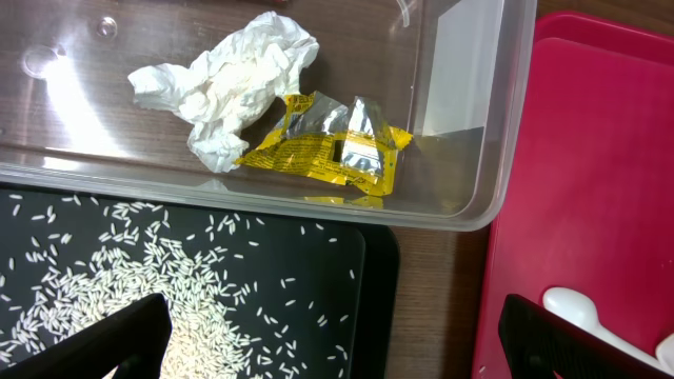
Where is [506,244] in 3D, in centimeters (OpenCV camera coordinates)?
(13.1, 4.2, 26.5)

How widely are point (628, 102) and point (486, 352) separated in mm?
241

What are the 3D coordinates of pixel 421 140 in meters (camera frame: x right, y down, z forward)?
(0.057, -0.034, 0.232)

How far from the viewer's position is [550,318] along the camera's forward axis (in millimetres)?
76

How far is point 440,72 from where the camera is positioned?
0.710 feet

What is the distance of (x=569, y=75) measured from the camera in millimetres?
275

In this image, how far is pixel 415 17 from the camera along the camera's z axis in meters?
0.244

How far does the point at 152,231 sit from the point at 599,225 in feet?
1.122

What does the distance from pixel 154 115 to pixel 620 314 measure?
39.5 centimetres

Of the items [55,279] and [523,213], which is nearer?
[55,279]

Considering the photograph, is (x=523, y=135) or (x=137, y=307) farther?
(x=523, y=135)

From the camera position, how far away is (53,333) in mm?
202

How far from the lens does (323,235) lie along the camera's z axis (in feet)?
0.769

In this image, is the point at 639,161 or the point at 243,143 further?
the point at 639,161

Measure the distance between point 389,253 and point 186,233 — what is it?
13.7 cm

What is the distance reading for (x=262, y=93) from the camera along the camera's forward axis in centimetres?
18.8

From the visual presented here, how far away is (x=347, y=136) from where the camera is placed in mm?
182

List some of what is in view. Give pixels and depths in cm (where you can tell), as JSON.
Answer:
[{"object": "white spoon", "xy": [575, 311], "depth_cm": 27.0}, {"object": "black tray", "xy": [349, 274], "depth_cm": 23.9}, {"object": "clear tub", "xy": [464, 180]}, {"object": "white wrapper", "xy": [238, 84], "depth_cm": 19.0}, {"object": "flat red tray", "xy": [590, 190], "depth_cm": 28.0}, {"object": "yellow wrapper", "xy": [326, 147], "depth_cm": 19.4}]
